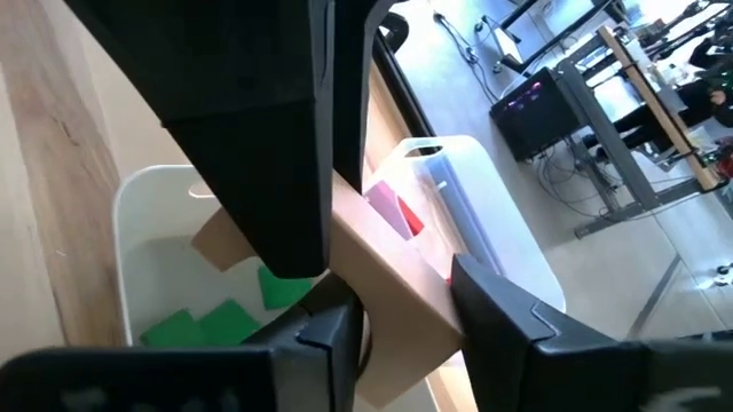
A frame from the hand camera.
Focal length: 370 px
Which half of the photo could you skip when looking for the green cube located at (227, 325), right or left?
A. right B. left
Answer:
A.
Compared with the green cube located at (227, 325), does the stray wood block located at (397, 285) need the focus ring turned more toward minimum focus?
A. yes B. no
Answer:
A.
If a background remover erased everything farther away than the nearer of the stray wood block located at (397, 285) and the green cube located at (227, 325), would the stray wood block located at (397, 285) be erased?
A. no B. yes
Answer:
A.
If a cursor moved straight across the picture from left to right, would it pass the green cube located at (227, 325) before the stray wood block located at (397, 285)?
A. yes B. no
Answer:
A.
